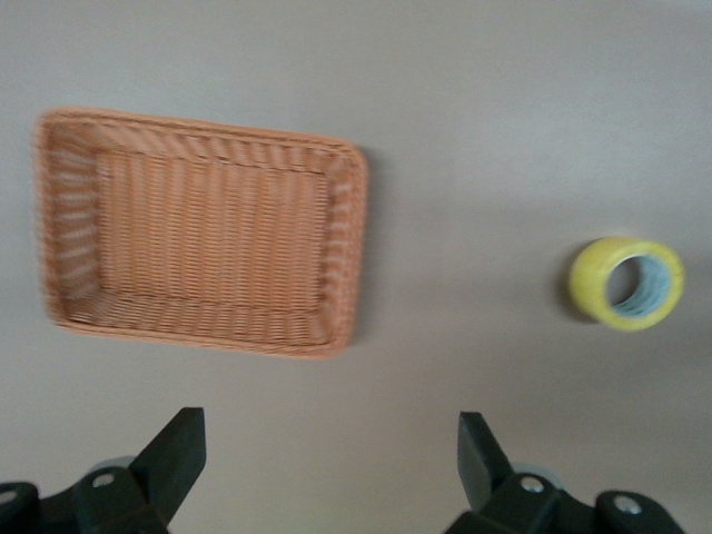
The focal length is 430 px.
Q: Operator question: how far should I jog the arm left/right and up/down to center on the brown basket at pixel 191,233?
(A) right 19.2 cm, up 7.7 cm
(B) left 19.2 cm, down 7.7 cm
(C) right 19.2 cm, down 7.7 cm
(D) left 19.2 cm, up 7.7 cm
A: D
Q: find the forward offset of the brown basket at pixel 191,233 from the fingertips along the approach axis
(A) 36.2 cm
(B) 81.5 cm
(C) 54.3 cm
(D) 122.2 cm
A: A
